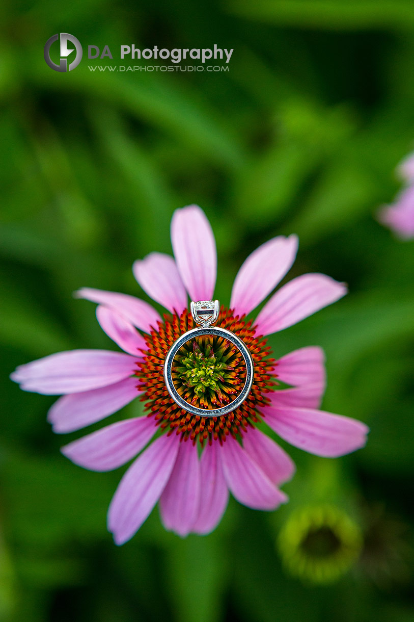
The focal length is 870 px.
Give me the depth of the orange spiky flower center at pixel [205, 377]. (Unit: inches) Roughly 7.3 inches from the viewpoint.
gripper aperture needed for the orange spiky flower center at pixel [205, 377]? (Unit: inches) My estimate is 1.2 inches.
Can you estimate how long the pink petal at pixel [73, 372] is? (Unit: inches) 1.1 inches or so.
will need to grip the engagement ring, how wide is it
(Unit: inches) Around 0.7 inches across.
